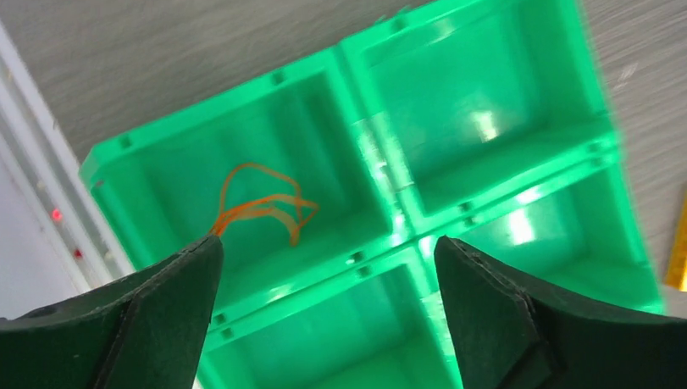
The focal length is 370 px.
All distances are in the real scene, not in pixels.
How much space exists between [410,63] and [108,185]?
22.7cm

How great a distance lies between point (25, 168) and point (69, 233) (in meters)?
0.060

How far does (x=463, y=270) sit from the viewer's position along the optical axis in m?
0.117

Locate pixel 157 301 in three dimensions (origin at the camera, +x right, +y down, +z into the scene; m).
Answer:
(-0.047, 0.027, 0.091)

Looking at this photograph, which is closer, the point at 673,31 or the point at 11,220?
the point at 11,220

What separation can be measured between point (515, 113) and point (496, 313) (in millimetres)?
245

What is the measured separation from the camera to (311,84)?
218 mm

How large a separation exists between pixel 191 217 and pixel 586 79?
0.996 feet

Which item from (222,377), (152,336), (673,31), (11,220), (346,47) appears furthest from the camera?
(673,31)

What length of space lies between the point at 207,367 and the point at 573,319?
0.246m

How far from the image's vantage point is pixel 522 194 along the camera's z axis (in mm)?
222

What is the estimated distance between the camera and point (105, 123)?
0.265m

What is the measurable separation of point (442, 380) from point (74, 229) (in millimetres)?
307

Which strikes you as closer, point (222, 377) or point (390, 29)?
point (390, 29)

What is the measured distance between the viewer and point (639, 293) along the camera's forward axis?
255 millimetres

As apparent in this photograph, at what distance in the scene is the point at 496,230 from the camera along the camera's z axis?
1.012 feet

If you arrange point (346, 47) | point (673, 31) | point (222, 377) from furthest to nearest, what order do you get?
point (673, 31) → point (222, 377) → point (346, 47)

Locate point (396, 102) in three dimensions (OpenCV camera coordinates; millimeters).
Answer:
(41, -71, 284)

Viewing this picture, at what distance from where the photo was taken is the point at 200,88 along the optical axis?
0.269 meters

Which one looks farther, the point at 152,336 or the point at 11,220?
the point at 11,220

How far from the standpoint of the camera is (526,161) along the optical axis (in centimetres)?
23.5

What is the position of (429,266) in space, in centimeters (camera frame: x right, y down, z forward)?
(5.2, 4.4, 22.2)

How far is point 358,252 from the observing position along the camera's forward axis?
0.712 feet
